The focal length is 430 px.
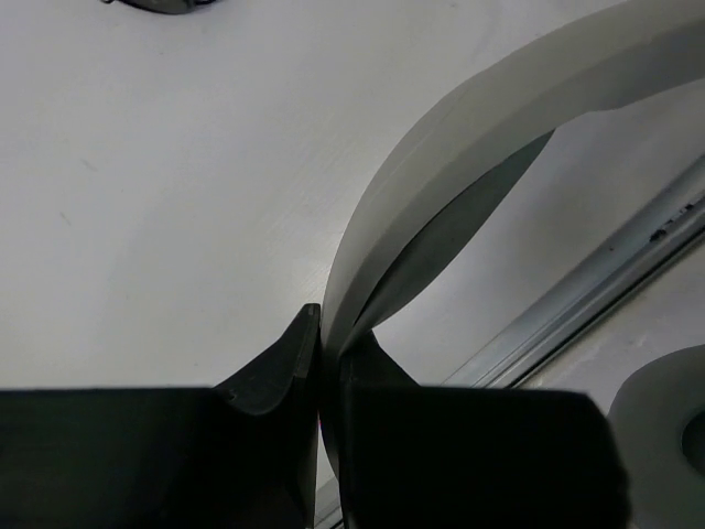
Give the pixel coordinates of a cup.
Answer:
[661,419]

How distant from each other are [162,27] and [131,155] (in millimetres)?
116

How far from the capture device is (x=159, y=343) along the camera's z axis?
43.6cm

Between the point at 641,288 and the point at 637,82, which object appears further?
the point at 641,288

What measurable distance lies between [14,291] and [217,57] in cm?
34.9

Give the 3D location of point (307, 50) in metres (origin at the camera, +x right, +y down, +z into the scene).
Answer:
(-0.035, -0.172, 0.339)

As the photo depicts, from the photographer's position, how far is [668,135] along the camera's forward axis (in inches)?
11.34

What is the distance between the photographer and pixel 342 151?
1.143 feet

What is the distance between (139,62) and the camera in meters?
0.379

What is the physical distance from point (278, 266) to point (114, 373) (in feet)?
0.768

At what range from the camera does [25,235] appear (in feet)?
1.488

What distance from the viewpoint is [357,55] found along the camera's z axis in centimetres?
33.0

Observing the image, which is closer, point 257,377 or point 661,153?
point 257,377

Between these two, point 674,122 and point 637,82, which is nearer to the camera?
point 637,82

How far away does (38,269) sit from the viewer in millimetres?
459

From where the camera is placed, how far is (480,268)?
1.111 feet

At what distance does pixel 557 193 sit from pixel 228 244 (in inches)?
10.85

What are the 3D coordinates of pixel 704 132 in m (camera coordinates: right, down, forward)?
(0.233, -0.090, 0.283)
